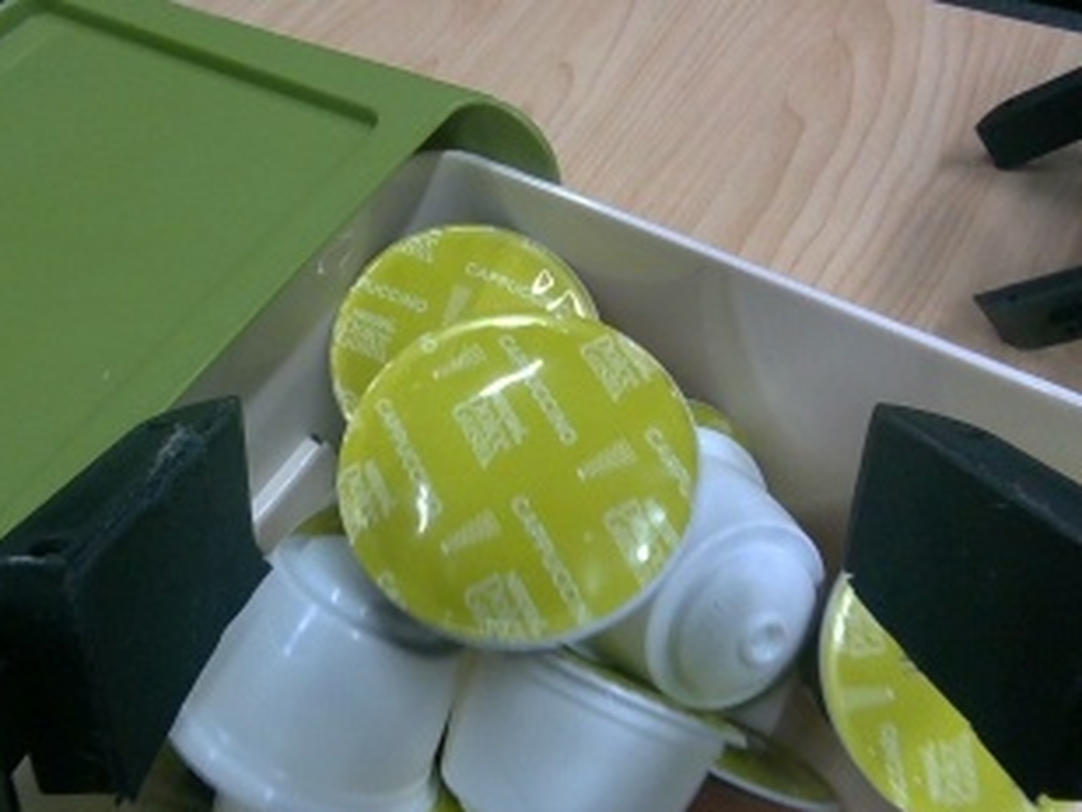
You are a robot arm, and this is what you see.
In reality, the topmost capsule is 52 millimeters wide.
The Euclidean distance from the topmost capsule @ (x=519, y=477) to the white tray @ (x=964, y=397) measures 73 millimeters.
